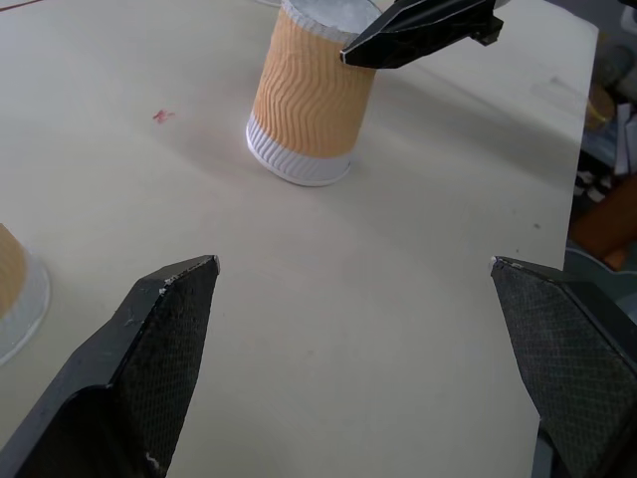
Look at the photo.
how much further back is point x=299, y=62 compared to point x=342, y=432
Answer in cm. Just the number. 2.7
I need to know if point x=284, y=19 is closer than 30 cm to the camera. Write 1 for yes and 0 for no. 1
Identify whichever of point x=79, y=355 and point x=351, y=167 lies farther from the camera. point x=351, y=167
